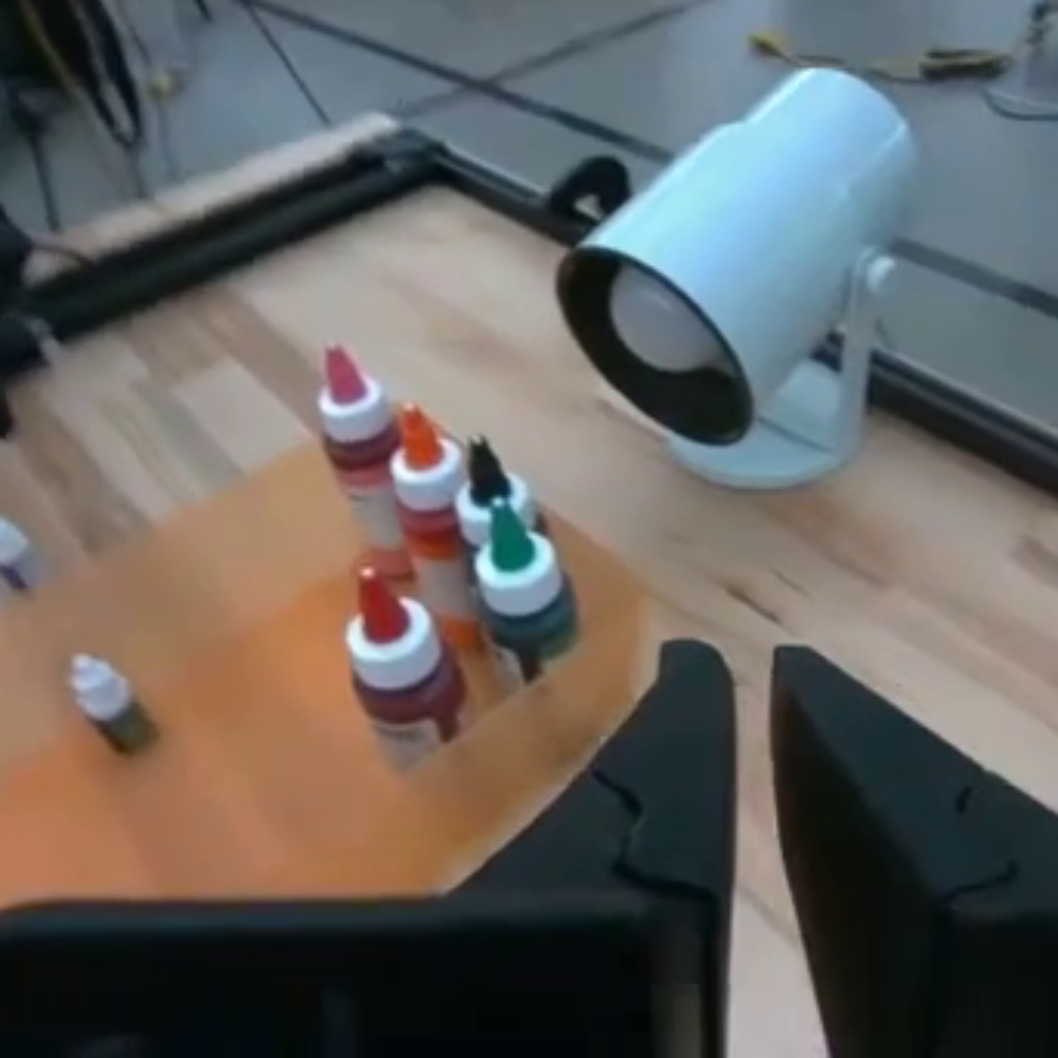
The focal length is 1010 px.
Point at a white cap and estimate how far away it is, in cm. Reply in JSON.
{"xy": [391, 666], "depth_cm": 31.5}
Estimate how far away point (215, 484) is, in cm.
54.0
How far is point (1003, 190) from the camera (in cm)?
253.6
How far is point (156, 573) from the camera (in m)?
0.420
